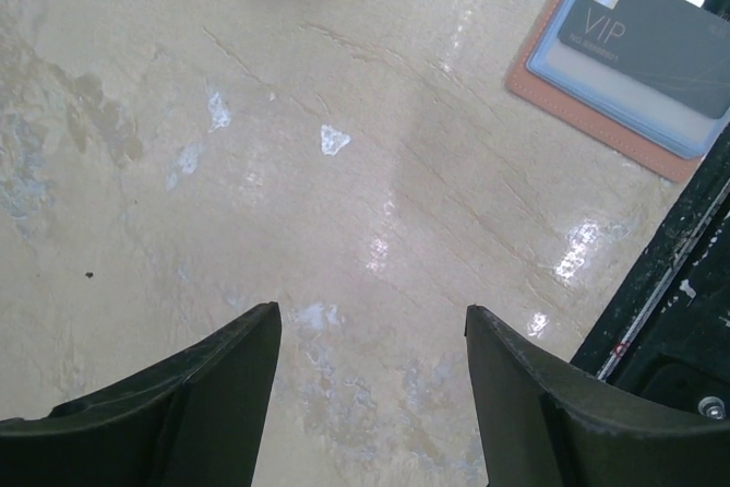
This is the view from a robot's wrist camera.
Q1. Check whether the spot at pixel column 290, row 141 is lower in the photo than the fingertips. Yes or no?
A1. No.

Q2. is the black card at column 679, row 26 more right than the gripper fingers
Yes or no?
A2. yes

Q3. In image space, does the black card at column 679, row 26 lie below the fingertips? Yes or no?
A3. No.

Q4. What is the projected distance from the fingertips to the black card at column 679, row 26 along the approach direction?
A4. In the pointing direction, the distance still to close between the jaws and the black card at column 679, row 26 is 13.1cm.

